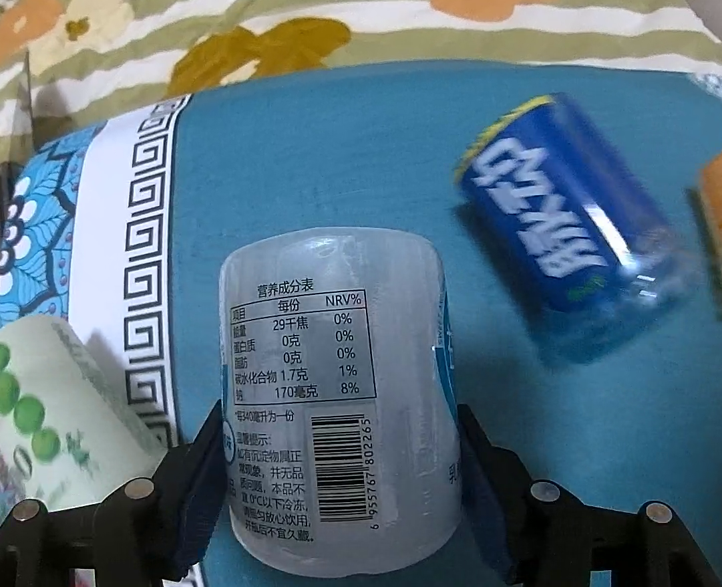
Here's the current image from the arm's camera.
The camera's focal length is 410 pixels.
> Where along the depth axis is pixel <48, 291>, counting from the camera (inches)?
The depth is 6.9 in.
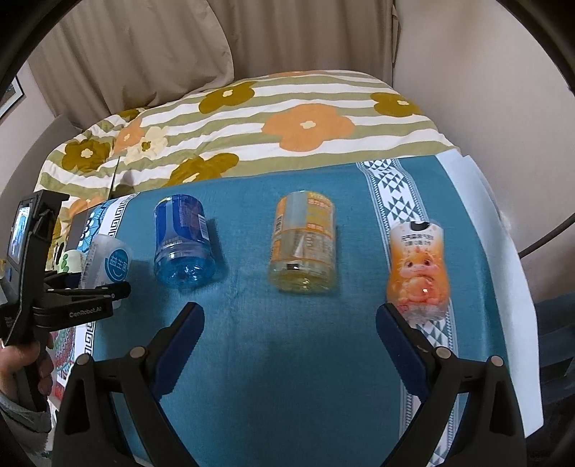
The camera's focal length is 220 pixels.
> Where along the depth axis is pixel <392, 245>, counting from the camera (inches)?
The depth is 7.3 in.
